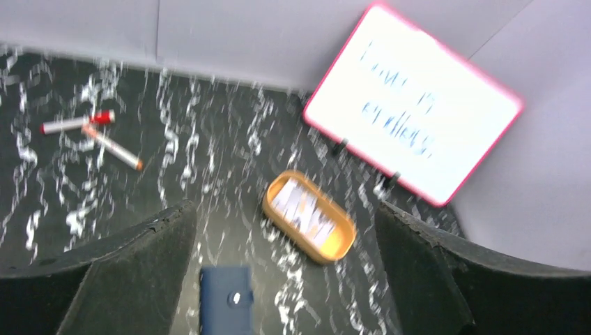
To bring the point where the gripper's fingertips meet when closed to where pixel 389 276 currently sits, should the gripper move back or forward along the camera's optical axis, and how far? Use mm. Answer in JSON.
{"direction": "back", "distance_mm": 21}

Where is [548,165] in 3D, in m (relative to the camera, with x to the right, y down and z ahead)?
(0.555, -0.010, 0.637)

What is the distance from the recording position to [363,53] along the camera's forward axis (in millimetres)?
681

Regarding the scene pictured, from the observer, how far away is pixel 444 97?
2.246 feet

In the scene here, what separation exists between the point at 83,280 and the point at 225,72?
27.90 inches

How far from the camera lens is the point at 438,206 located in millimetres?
783

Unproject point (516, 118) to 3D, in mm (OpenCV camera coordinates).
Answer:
(533, -121, 702)

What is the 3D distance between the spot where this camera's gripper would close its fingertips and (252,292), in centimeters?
38.8

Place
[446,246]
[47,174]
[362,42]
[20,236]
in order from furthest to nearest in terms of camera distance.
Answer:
[362,42] > [47,174] > [20,236] > [446,246]

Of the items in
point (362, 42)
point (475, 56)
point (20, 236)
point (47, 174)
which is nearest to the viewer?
point (20, 236)

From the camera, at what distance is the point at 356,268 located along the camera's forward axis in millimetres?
602

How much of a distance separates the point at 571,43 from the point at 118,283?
0.876m

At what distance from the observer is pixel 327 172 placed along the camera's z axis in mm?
697

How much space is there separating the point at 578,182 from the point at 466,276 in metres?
0.742

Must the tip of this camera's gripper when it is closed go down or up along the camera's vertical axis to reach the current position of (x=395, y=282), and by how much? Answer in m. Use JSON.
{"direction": "down", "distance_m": 0.027}

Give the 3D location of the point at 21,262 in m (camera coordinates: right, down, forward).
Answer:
(-0.368, 0.126, 0.408)

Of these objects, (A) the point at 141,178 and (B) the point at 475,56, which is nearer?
(A) the point at 141,178

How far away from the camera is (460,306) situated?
0.247ft

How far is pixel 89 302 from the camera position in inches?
2.74

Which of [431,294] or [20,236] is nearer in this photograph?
[431,294]

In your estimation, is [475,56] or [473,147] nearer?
[473,147]

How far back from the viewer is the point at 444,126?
69.8 cm

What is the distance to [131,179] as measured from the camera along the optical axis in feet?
1.706

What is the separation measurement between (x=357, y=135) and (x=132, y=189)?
0.491m

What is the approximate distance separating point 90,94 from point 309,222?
48.9cm

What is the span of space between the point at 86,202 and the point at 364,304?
0.516 m

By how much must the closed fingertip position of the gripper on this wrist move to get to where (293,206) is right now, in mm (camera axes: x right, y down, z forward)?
(8, 53, 436)
